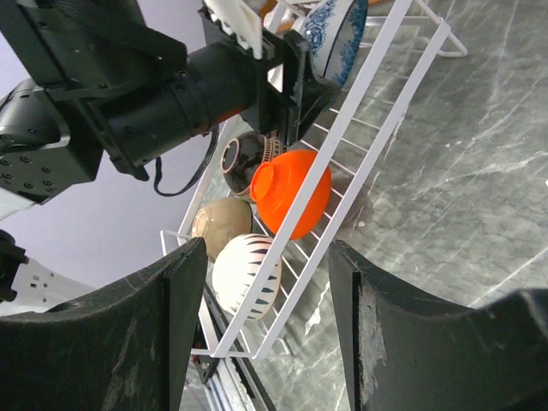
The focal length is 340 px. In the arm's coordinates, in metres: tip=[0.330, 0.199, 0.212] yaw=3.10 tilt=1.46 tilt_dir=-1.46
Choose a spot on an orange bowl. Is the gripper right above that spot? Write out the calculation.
Orange bowl: at (278, 179)
Going straight down, the gripper lands at: (491, 300)
Error right in the image ≈ -0.140 m
Error up in the image ≈ 0.143 m
Image right, in the arm's axes = (cos(yaw), sin(yaw)) = (cos(3.10), sin(3.10)) = (-0.999, 0.042)
Image up, in the arm's axes = (-sin(yaw), cos(yaw)) = (-0.042, -0.999)
Move = error right × image right + error up × image up = -0.140 × (-0.999, 0.042) + 0.143 × (-0.042, -0.999) = (0.134, -0.149) m
Goal = tip + move = (0.330, 0.199) + (0.134, -0.149) = (0.464, 0.050) m
Length of the move = √(0.134² + (-0.149)²) = 0.200 m
Lined up (within 0.02 m)? 0.200 ≥ 0.02, so no
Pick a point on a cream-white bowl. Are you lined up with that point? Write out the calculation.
Cream-white bowl: at (238, 261)
Going straight down, the gripper lands at: (491, 300)
Error right in the image ≈ -0.225 m
Error up in the image ≈ 0.073 m
Image right, in the arm's axes = (cos(yaw), sin(yaw)) = (cos(3.10), sin(3.10)) = (-0.999, 0.042)
Image up, in the arm's axes = (-sin(yaw), cos(yaw)) = (-0.042, -0.999)
Move = error right × image right + error up × image up = -0.225 × (-0.999, 0.042) + 0.073 × (-0.042, -0.999) = (0.222, -0.082) m
Goal = tip + move = (0.330, 0.199) + (0.222, -0.082) = (0.552, 0.117) m
Length of the move = √(0.222² + (-0.082)²) = 0.237 m
Lined up (within 0.02 m)? 0.237 ≥ 0.02, so no
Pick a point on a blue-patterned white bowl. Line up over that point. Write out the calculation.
Blue-patterned white bowl: at (334, 26)
Going straight down, the gripper lands at: (491, 300)
Error right in the image ≈ -0.007 m
Error up in the image ≈ 0.221 m
Image right, in the arm's axes = (cos(yaw), sin(yaw)) = (cos(3.10), sin(3.10)) = (-0.999, 0.042)
Image up, in the arm's axes = (-sin(yaw), cos(yaw)) = (-0.042, -0.999)
Move = error right × image right + error up × image up = -0.007 × (-0.999, 0.042) + 0.221 × (-0.042, -0.999) = (-0.002, -0.221) m
Goal = tip + move = (0.330, 0.199) + (-0.002, -0.221) = (0.328, -0.022) m
Length of the move = √((-0.002)² + (-0.221)²) = 0.221 m
Lined up to begin with (within 0.02 m)? 0.221 ≥ 0.02, so no
